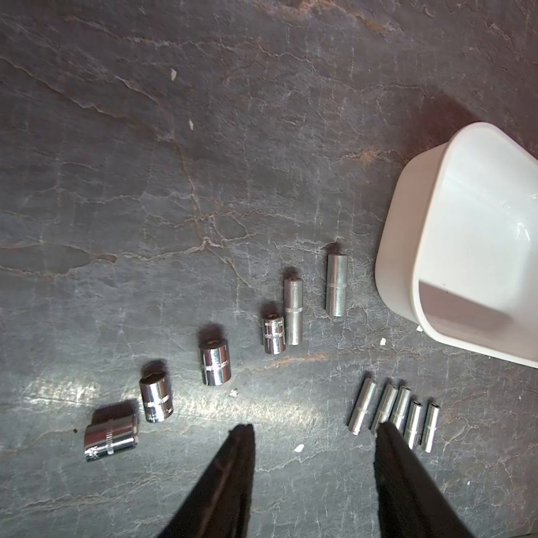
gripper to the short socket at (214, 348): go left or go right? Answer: left
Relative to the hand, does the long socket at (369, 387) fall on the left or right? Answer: right
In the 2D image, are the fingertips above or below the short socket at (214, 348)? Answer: below
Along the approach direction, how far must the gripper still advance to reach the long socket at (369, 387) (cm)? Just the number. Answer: 14.0
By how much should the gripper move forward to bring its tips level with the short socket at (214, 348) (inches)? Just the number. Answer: 3.8
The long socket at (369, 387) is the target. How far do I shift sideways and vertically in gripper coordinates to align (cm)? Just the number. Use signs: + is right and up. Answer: (5.1, -13.1)
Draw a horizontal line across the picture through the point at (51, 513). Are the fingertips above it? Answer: yes
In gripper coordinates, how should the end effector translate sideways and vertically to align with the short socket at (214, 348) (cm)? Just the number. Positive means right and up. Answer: (-6.7, -5.0)
